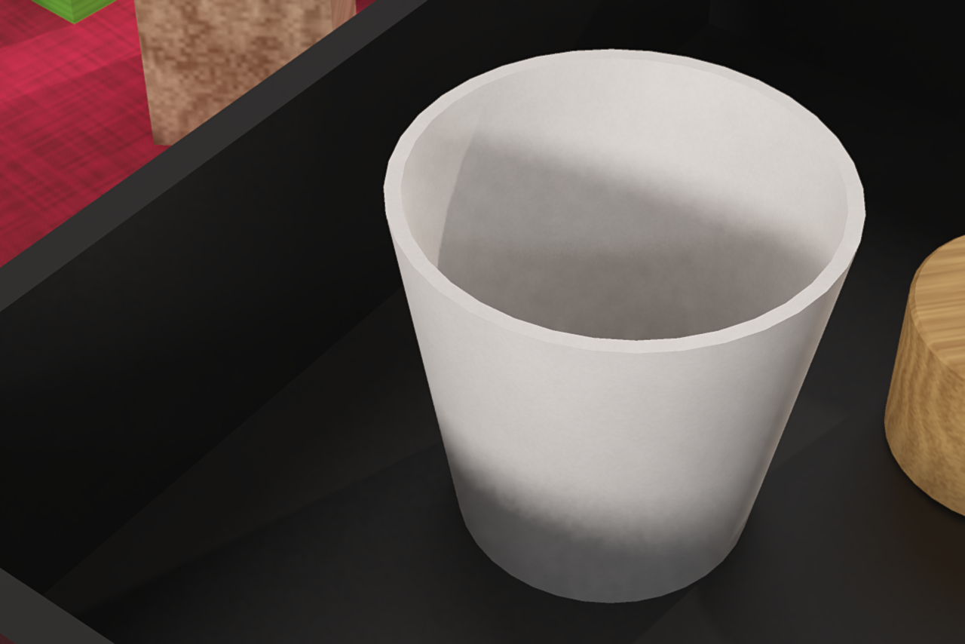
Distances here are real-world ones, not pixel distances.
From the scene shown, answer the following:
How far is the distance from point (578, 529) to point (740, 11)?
205 mm

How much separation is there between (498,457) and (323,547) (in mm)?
55

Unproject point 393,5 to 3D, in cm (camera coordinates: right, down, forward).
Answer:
(-1.8, -6.6, 40.8)

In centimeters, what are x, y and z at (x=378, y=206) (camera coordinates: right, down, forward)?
(-2.3, -2.5, 42.8)

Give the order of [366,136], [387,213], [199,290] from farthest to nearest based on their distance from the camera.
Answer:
[366,136], [199,290], [387,213]

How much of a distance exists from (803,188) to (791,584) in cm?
7.9

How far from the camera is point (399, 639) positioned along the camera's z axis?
377mm

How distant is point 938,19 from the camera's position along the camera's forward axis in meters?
0.484

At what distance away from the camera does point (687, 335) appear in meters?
0.409

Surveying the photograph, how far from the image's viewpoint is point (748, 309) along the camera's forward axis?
0.393m

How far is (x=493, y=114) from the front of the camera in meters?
0.379

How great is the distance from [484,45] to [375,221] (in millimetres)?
47

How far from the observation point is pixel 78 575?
0.388 m

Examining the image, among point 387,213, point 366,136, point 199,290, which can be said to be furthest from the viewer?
point 366,136

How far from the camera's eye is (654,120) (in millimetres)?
387

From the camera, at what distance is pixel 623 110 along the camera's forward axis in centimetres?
38.7

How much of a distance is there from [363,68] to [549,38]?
74 mm

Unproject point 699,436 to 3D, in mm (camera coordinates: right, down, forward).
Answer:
(38, 20, 342)

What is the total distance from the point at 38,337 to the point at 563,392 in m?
0.095

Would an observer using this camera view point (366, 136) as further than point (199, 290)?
Yes

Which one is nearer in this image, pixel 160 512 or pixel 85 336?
pixel 85 336

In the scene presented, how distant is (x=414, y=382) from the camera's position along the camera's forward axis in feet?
1.405

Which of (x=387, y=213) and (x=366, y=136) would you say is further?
(x=366, y=136)
